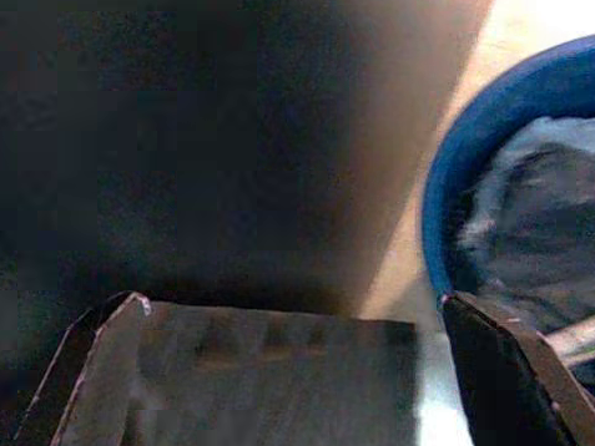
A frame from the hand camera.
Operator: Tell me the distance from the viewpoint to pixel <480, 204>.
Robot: Somewhere near 49.5 cm.
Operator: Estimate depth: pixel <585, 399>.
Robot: Its depth is about 7.6 cm.
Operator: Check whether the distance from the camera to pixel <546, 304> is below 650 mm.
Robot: Yes.
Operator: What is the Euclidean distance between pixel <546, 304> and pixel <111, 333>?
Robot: Straight line: 45.9 cm.
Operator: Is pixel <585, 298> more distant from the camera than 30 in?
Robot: No.
